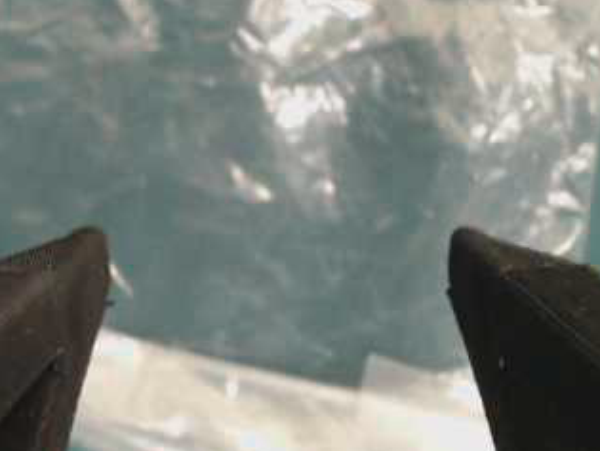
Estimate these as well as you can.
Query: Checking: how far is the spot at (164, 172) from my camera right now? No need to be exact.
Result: 12 in
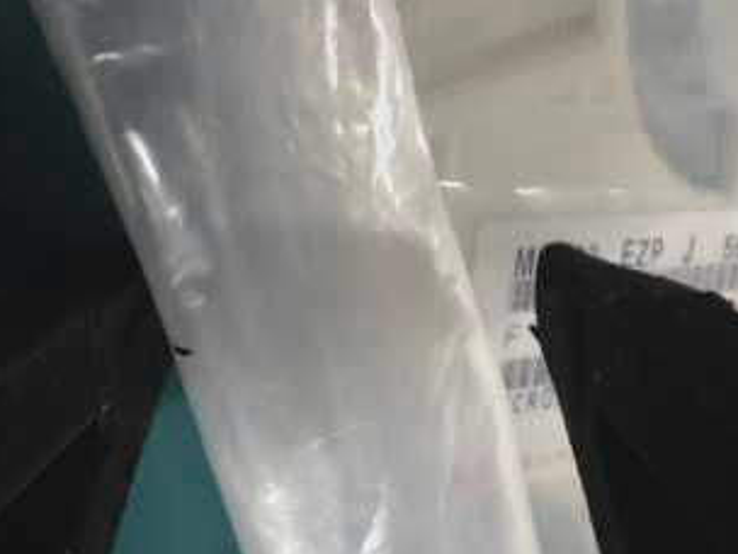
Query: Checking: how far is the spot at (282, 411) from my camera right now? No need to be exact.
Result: 7 in
